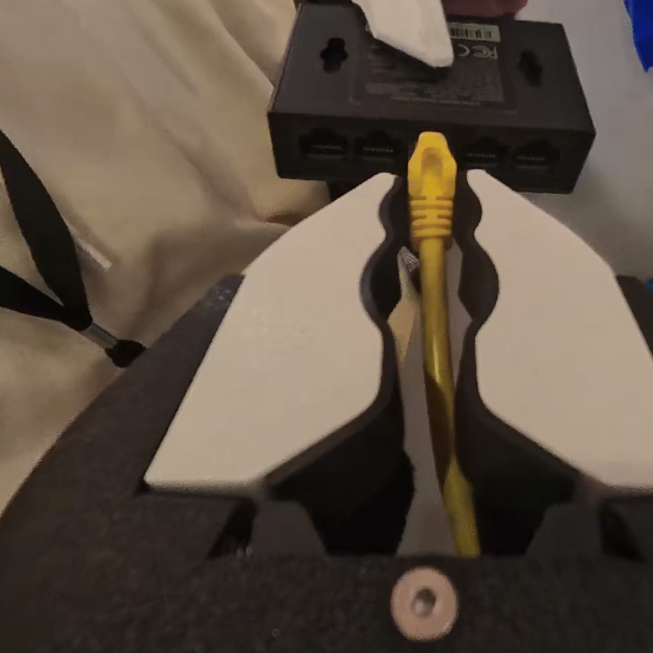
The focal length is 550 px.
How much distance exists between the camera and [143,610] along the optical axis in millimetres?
58

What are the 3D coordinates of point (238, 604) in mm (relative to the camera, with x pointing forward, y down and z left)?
(57, 24, 7)

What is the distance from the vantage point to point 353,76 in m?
0.138

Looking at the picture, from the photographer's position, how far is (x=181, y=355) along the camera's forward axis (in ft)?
0.283

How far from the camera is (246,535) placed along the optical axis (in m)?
0.070

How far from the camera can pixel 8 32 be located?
12.55 inches

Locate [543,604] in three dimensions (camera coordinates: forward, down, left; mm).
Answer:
(52, 24, -20)

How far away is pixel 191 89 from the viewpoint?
38.5 centimetres

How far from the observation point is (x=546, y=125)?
0.417ft

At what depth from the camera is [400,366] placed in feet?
1.134

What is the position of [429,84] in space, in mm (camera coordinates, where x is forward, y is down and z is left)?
(135, -65, -28)

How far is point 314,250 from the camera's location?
101 mm
